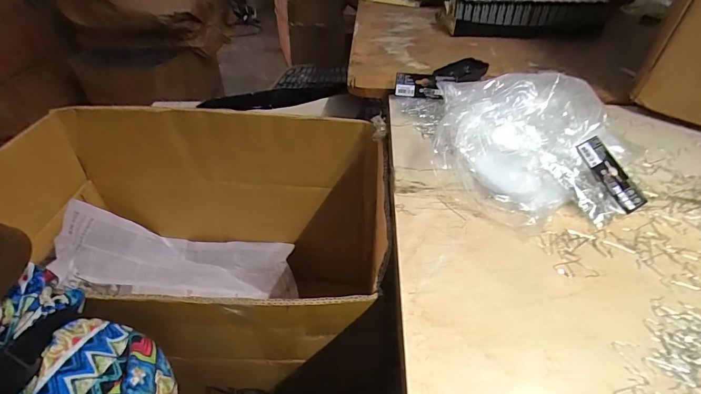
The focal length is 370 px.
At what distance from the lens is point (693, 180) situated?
48.5 centimetres

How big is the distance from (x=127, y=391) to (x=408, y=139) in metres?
0.43

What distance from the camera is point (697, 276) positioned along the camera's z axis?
0.37m

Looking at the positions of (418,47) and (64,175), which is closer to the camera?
(64,175)

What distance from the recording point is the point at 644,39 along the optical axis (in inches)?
29.12

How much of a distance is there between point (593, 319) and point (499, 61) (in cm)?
58.6

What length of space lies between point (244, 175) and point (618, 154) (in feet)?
1.99

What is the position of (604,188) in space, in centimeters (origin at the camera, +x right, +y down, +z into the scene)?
(30.5, -1.0, 44.0)

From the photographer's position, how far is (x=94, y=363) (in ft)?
0.94

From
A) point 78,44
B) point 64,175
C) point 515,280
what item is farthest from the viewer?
point 78,44

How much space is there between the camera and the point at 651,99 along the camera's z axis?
58.7cm

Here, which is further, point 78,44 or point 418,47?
point 78,44

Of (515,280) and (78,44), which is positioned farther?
(78,44)

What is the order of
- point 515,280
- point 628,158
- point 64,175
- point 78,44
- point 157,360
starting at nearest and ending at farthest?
point 157,360
point 515,280
point 628,158
point 64,175
point 78,44

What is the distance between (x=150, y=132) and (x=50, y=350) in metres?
0.49

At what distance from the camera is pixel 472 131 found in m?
0.48

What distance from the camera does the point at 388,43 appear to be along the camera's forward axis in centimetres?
78.0

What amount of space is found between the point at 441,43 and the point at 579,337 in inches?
26.51

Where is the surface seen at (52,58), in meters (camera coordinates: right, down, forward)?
(-1.034, -0.484, 1.276)

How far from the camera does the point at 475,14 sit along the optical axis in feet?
2.55

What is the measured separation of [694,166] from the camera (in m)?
0.51

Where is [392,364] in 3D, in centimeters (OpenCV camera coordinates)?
(6.7, 27.0, 58.9)

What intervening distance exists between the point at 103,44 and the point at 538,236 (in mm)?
1544
